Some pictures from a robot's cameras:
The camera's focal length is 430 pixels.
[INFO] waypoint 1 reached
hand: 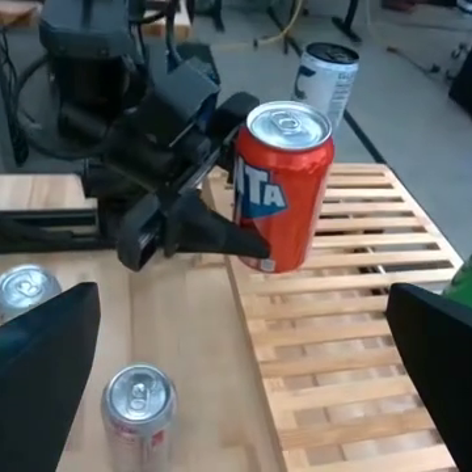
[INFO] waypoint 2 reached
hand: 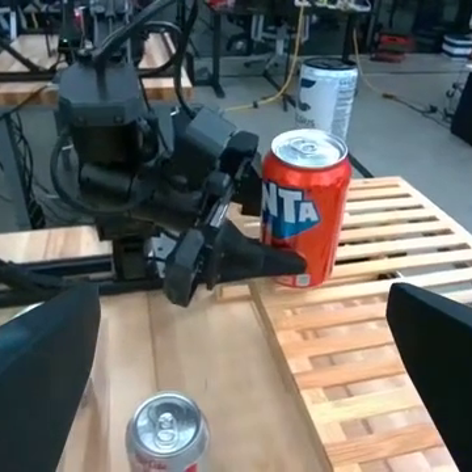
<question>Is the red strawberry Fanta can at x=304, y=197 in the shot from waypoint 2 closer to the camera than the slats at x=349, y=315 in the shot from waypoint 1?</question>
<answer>yes</answer>
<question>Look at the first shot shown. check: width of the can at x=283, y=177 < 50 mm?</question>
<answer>no</answer>
